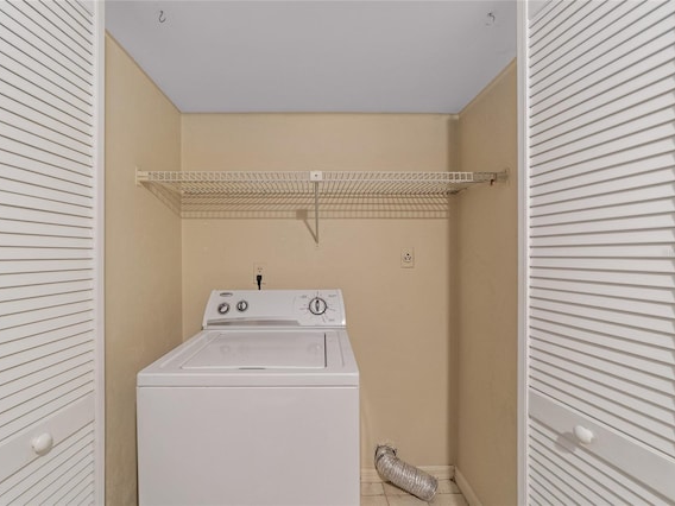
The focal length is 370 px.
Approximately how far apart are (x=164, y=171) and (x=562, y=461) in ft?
6.55

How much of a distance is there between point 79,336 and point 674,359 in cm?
147

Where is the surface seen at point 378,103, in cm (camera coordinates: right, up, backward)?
(24, 90, -221)

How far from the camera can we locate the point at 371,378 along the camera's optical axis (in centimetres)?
237

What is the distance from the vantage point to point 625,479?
2.71 ft

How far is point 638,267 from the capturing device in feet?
2.60

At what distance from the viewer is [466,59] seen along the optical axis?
174 cm

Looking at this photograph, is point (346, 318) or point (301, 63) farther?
point (346, 318)

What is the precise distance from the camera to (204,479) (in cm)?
127

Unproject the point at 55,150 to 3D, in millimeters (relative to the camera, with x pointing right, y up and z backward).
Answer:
(-776, 282, -976)

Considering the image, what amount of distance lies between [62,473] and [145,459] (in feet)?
0.99

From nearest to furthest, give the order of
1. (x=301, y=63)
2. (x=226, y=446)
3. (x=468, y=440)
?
(x=226, y=446) < (x=301, y=63) < (x=468, y=440)

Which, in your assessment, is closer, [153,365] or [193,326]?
[153,365]

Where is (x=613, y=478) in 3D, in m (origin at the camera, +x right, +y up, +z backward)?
(0.62, -0.51, -0.85)

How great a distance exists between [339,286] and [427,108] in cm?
124

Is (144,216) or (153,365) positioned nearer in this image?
(153,365)

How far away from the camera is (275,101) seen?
2154 millimetres

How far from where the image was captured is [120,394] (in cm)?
153

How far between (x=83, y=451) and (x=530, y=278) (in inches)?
57.5

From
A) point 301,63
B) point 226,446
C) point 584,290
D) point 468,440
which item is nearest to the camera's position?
point 584,290

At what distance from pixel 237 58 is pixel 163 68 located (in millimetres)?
389

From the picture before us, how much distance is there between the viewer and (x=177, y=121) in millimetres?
2259

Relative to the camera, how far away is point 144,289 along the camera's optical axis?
5.78 feet
